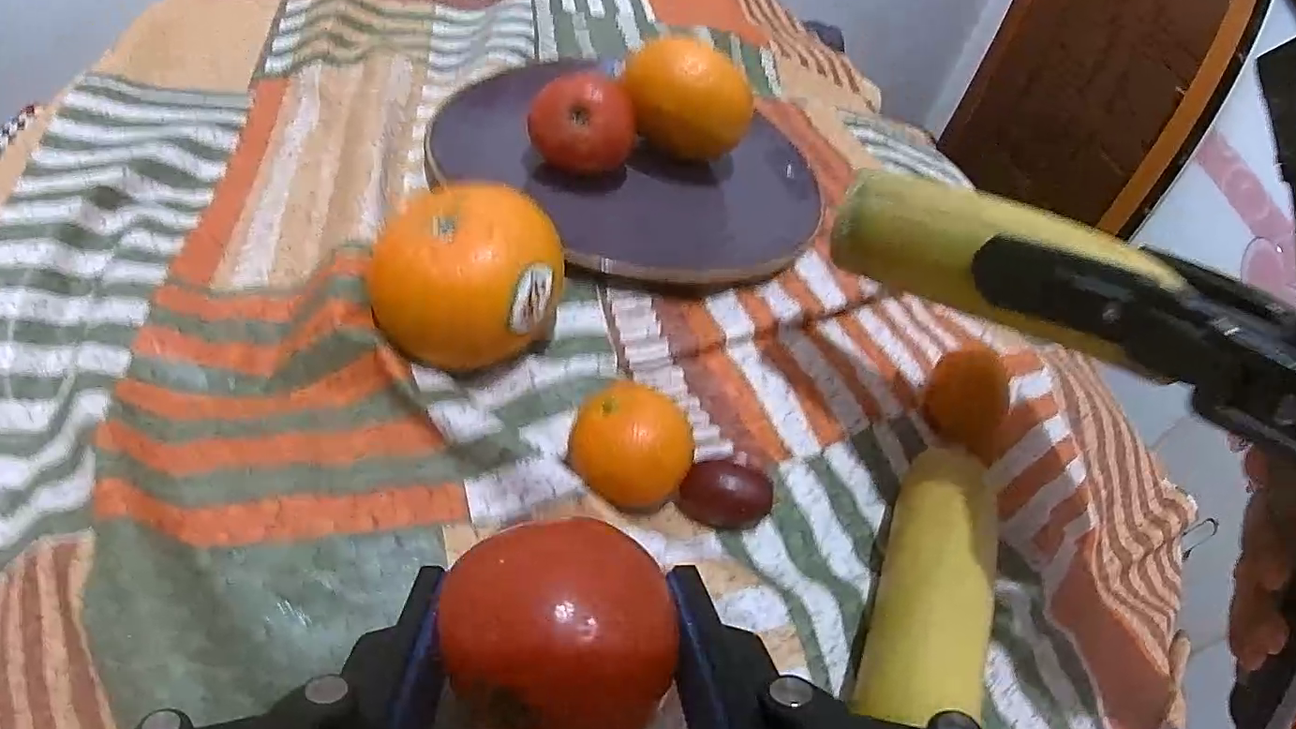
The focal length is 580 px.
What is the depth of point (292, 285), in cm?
20.6
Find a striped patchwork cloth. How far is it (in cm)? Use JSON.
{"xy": [151, 467], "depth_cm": 14.1}
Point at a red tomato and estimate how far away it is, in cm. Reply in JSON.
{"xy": [584, 111], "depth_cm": 22.2}
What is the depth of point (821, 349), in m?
0.207
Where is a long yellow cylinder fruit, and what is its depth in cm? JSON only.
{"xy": [932, 606], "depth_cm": 12.3}
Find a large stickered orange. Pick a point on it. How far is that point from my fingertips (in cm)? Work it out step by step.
Where the fingertips would meet: at (562, 585), depth ≈ 13.1 cm
Large stickered orange: at (469, 268), depth ≈ 15.9 cm
Forward = object depth - fingertip depth = 15.9 - 13.1 = 2.8 cm
Right of the fingertips ≈ -2.7 cm
Down from the fingertips ≈ -8.3 cm
Distance = sqrt(forward^2 + right^2 + down^2) = sqrt(2.8^2 + (-2.7)^2 + (-8.3)^2) = 9.2 cm
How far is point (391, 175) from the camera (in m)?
0.231
